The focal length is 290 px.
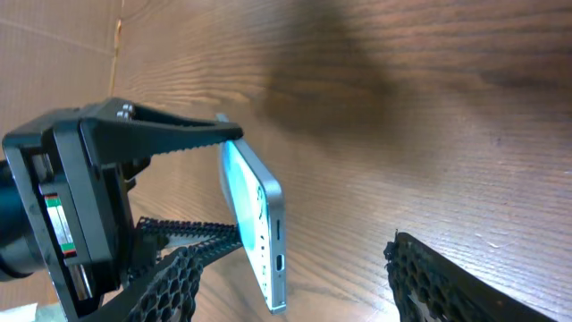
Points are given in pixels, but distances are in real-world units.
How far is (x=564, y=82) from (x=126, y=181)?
29.6 cm

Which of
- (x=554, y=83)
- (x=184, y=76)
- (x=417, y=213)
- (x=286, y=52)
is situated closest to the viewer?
(x=554, y=83)

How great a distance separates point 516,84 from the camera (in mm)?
186

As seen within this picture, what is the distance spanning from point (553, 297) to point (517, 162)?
0.263 feet

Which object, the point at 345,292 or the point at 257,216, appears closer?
the point at 257,216

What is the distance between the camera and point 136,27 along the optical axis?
623 mm

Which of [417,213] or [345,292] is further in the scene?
[345,292]

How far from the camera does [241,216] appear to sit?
0.574 feet

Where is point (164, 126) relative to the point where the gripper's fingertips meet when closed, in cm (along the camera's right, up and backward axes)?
(-5.7, 5.1, -4.5)

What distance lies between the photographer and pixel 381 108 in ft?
0.81

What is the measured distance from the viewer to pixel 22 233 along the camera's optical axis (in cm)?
12.6

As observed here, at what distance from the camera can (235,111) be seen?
1.230ft

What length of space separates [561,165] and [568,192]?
0.64 inches

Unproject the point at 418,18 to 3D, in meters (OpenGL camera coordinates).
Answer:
(0.108, 0.112, -0.229)

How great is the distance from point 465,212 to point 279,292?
0.15 metres

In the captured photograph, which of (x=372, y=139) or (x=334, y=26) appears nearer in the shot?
(x=372, y=139)

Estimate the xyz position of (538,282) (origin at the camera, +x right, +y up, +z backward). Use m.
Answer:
(0.153, -0.074, -0.172)

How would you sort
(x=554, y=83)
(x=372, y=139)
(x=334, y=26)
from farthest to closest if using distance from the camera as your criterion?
(x=334, y=26)
(x=372, y=139)
(x=554, y=83)

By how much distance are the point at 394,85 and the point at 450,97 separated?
45 millimetres

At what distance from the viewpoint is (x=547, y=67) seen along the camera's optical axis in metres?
0.18

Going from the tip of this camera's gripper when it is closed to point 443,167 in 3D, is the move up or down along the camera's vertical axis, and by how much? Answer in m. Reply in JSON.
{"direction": "up", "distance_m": 0.029}

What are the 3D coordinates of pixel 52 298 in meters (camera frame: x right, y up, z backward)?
(-0.521, -0.314, -0.649)

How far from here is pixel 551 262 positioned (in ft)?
0.56

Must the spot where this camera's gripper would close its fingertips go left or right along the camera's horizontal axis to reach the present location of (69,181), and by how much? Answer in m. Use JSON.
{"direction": "left", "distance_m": 0.089}

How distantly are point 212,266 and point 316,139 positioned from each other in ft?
0.75

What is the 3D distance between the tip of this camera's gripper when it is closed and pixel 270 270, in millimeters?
30

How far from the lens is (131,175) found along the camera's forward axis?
0.22 meters
